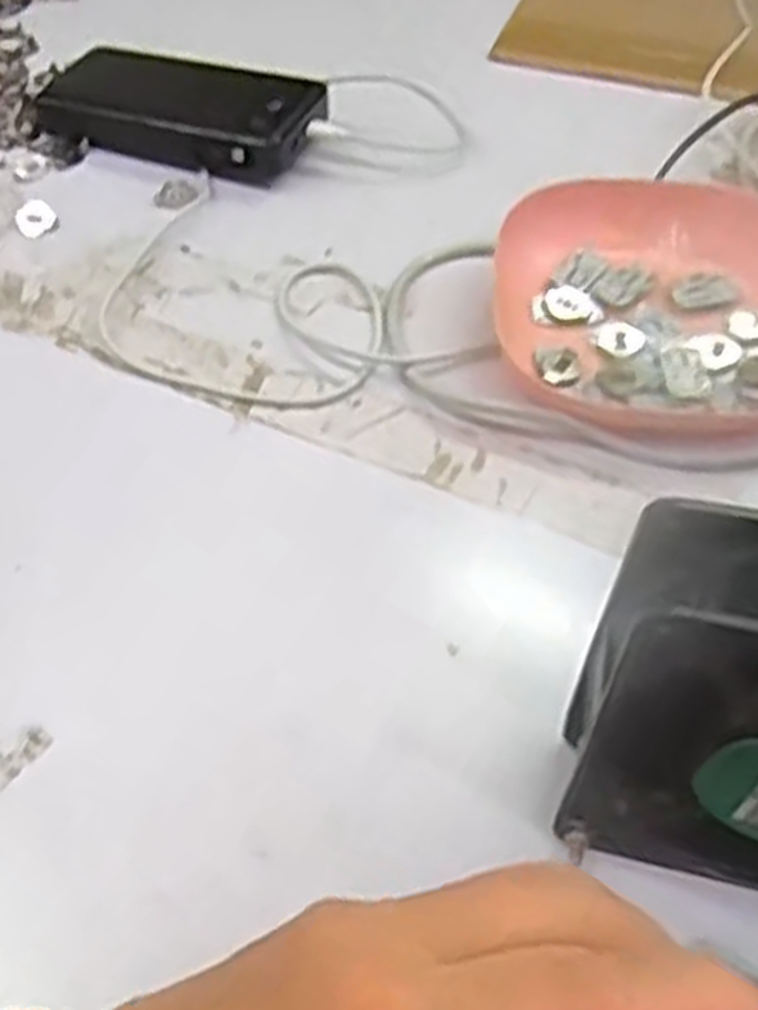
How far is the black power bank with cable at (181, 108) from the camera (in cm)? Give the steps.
Opposite edges: (39, 93), (307, 135)
Actual size ~ 15.4 cm
Size in pixels = sqrt((307 - 39)**2 + (135 - 93)**2) = 271 px
Focal length ~ 1080 px
Distance = focal length * actual size / size in pixels = 1080 * 15.4 / 271 = 61.4 cm
